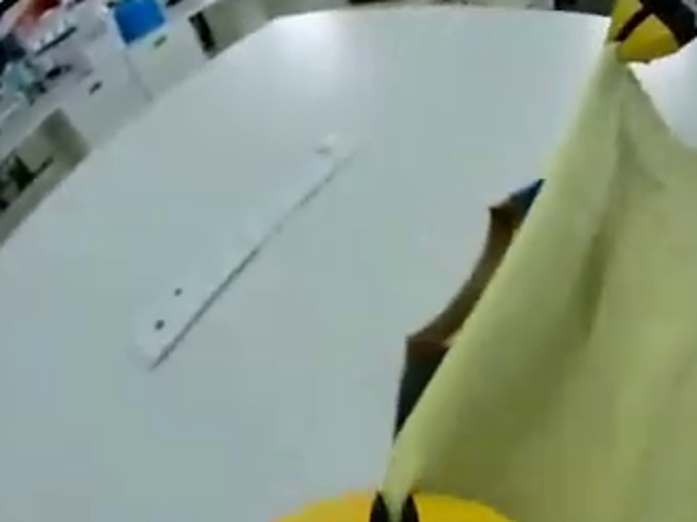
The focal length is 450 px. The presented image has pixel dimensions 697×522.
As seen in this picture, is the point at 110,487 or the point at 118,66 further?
the point at 118,66

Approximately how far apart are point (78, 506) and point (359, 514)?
0.275 meters

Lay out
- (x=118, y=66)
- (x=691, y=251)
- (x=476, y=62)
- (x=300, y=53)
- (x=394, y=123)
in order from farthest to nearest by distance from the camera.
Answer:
(x=118, y=66) > (x=300, y=53) > (x=476, y=62) > (x=394, y=123) > (x=691, y=251)

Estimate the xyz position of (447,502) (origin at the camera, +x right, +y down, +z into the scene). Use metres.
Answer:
(0.024, 0.059, 0.096)

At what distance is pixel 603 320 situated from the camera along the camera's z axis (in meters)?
0.200

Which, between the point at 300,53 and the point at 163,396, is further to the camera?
the point at 300,53

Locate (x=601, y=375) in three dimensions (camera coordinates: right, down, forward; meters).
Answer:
(0.119, 0.053, 0.182)

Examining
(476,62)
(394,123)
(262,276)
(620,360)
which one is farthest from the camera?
(476,62)

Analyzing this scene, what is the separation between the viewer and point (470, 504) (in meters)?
0.094

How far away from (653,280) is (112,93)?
221.6cm

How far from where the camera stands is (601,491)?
0.148m

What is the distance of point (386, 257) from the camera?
0.312 metres

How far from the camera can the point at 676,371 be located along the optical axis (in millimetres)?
172

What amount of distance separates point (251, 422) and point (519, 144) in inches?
12.02

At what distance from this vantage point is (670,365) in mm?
175

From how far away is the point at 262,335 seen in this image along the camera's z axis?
29.8 centimetres

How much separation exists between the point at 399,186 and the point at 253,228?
13.0cm

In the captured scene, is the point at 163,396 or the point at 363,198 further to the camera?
the point at 363,198

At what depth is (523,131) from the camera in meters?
0.371

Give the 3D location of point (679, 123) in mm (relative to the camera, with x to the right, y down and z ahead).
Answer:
(306, -141, 324)

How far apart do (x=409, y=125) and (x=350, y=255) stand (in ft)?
0.584

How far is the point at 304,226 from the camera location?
0.365m

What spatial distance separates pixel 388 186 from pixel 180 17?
7.311 ft
